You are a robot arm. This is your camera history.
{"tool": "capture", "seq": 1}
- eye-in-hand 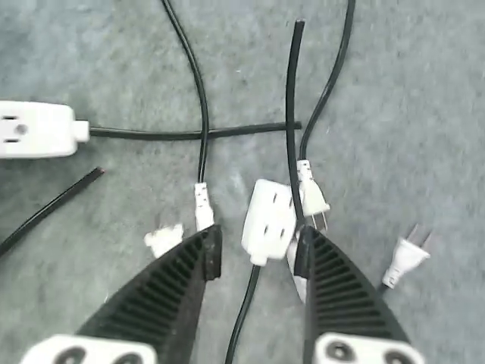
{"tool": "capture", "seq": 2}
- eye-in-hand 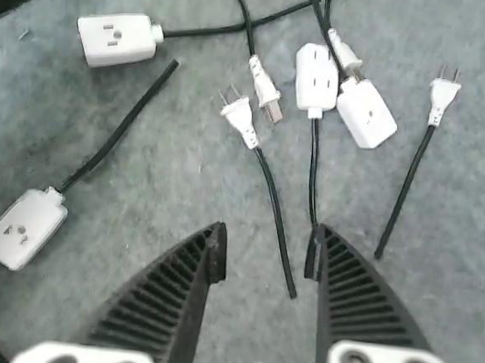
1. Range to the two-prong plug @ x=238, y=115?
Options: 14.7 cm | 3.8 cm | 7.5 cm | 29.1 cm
29.1 cm
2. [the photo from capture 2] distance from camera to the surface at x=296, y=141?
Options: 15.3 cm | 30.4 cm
30.4 cm
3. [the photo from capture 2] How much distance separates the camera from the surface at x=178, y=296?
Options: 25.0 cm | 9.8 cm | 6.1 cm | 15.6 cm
9.8 cm
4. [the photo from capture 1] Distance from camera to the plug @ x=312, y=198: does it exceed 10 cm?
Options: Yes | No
Yes
